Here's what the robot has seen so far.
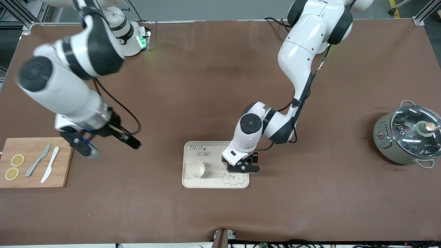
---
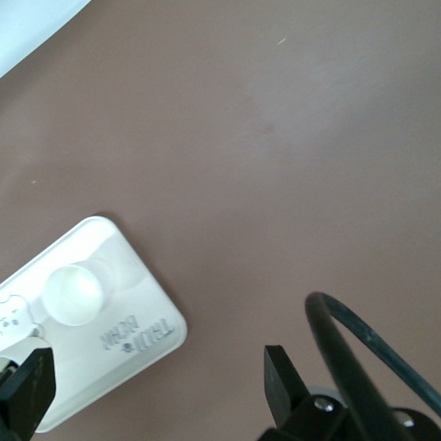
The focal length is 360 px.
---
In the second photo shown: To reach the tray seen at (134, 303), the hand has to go left.
